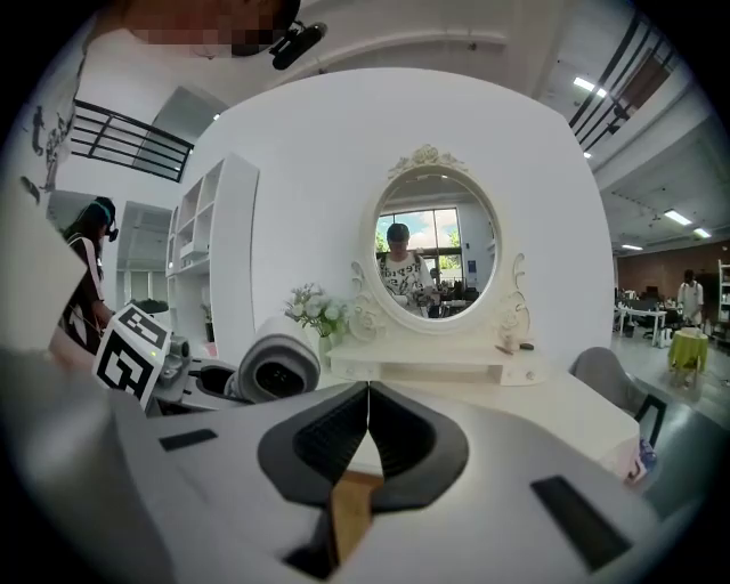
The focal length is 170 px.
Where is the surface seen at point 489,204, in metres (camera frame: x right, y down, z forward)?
(0.429, -0.316, 0.489)

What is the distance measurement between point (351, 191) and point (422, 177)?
0.287 meters

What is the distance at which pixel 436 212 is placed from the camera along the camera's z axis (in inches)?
22.70

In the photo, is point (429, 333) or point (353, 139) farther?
point (353, 139)

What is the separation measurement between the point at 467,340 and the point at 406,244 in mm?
401

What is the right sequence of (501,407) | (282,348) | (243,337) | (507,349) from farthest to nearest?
1. (243,337)
2. (507,349)
3. (501,407)
4. (282,348)

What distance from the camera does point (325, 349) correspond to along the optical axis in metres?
0.630

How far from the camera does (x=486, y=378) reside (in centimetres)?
46.9

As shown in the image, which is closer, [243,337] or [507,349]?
[507,349]

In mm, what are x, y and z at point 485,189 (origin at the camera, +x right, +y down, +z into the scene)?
(416, -371, 484)

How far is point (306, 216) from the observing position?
72.9cm

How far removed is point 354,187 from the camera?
0.643 metres

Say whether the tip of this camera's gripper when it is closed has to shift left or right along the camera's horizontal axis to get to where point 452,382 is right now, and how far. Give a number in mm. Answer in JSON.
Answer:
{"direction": "right", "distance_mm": 277}

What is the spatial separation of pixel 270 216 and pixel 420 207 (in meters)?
0.765

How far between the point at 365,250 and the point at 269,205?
2.181 ft

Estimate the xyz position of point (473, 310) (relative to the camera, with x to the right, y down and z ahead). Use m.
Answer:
(0.362, 0.055, 0.531)

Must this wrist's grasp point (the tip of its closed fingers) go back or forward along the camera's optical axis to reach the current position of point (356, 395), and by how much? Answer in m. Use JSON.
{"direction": "back", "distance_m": 0.018}

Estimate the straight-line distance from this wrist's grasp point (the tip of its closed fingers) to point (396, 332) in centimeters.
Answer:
51.4

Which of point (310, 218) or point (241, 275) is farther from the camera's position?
point (241, 275)

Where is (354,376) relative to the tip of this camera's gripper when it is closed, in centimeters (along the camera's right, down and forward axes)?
(-3.7, 21.6, 42.6)

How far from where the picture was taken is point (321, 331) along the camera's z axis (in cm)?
63.4

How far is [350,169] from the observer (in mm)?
646

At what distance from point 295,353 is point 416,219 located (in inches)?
24.60

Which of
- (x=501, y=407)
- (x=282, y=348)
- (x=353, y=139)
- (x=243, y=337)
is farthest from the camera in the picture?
(x=243, y=337)

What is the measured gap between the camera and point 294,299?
60.0 cm

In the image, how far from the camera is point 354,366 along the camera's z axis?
0.531 metres

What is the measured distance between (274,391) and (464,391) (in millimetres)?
514
